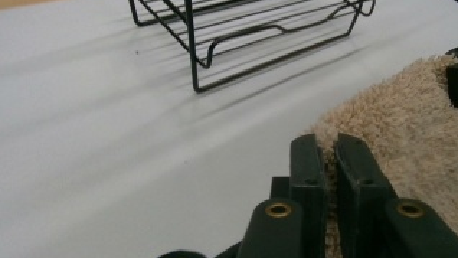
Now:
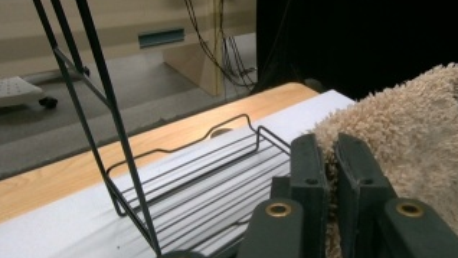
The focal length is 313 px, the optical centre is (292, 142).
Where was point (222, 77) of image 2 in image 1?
out of view
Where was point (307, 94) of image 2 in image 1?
out of view
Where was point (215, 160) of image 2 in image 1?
out of view
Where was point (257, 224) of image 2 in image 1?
on the gripper
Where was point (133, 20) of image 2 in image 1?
out of view
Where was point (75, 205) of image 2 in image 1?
[83, 8]
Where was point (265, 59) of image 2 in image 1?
out of view
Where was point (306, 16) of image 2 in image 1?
out of view
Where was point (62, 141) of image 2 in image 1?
hidden
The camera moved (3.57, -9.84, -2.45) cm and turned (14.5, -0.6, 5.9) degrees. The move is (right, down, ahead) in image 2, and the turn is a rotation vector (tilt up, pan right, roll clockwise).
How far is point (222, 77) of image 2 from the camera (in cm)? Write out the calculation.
Match in image 1: out of view, so can't triangulate
Estimated depth ≈ 170.8 cm
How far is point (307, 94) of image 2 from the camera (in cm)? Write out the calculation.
Match in image 1: out of view, so can't triangulate
Estimated depth ≈ 66.0 cm
